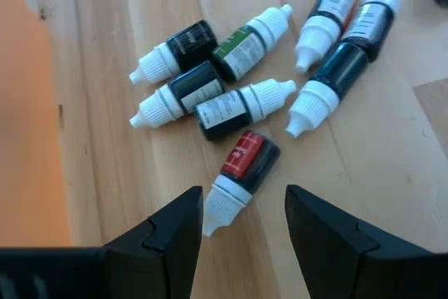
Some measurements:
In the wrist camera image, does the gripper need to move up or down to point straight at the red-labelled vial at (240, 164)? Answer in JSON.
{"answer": "up"}
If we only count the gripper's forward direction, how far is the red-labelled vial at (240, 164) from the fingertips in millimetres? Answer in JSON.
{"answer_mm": 7}
